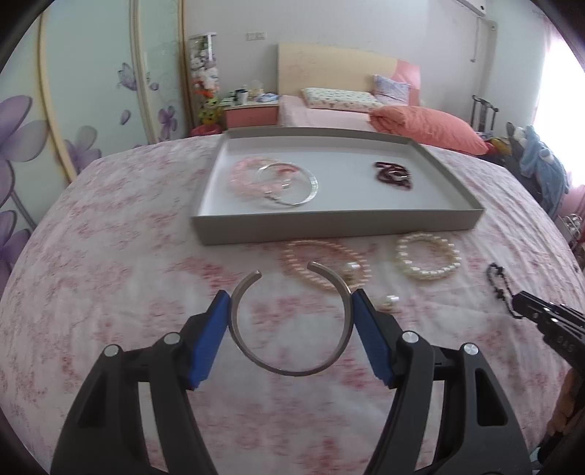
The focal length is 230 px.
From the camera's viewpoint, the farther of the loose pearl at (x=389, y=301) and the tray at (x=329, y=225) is the tray.
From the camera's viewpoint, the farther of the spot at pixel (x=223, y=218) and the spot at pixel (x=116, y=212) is the spot at pixel (x=116, y=212).
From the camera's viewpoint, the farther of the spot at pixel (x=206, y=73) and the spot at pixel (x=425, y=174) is the spot at pixel (x=206, y=73).
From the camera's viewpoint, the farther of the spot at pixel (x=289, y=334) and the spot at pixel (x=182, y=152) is the spot at pixel (x=182, y=152).
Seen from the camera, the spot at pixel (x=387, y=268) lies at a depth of 7.2 inches.
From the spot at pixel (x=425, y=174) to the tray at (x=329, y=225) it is 9.2 inches.
